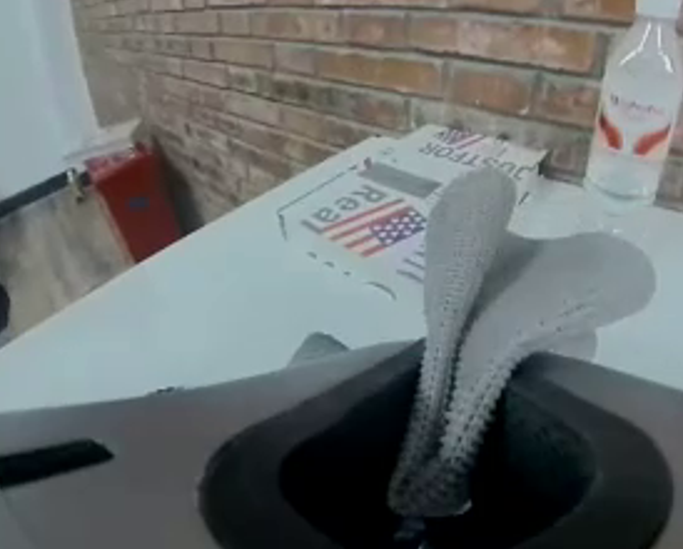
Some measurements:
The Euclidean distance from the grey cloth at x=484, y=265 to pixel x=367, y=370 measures 44 millimeters.
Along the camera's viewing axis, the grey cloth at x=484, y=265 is 105 millimeters out.
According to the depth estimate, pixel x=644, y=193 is 223 millimeters from the camera.
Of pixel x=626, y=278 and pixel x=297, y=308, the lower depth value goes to pixel x=626, y=278.
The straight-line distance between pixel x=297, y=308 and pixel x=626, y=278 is 251 millimeters.
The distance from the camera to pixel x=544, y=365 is 81 millimeters.
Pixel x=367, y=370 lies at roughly 97 millimeters from the camera.
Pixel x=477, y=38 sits 350 millimeters from the camera.
